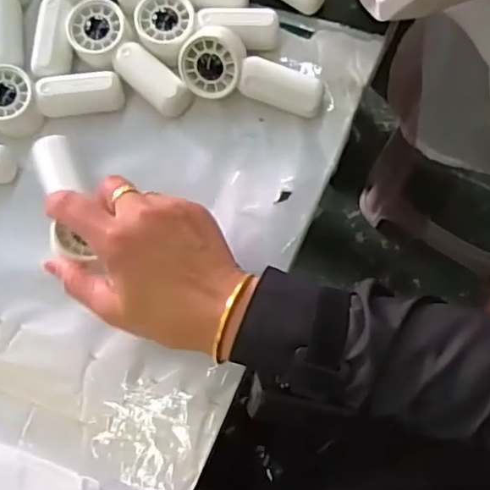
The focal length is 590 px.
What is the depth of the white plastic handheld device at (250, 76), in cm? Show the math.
Edges: (177, 60), (324, 89)
Real span ≈ 11.6 cm
Span in pixels = √((324 − 177)² + (89 − 60)²) = 150 px
Distance = focal length × real span ÷ span in pixels = 590 × 11.6 ÷ 150 = 45.6 cm
